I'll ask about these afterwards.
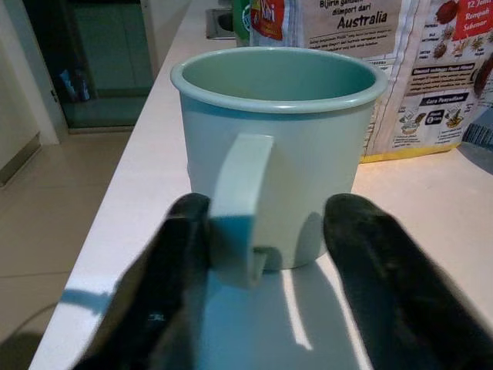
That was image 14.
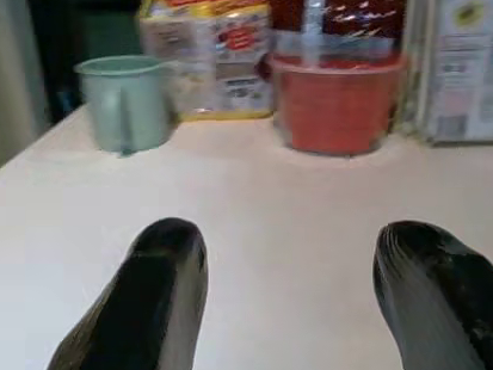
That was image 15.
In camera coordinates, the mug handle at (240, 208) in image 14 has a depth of eight centimetres.
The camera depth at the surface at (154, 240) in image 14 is seven centimetres.
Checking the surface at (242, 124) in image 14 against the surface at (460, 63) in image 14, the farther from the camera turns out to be the surface at (460, 63) in image 14.
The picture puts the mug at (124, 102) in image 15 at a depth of forty-five centimetres.
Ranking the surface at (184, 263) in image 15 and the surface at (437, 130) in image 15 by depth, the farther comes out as the surface at (437, 130) in image 15.
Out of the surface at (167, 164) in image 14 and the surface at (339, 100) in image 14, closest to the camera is the surface at (339, 100) in image 14.
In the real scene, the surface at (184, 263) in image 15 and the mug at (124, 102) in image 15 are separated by forty centimetres, point to point.
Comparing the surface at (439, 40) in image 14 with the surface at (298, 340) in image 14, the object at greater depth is the surface at (439, 40) in image 14.
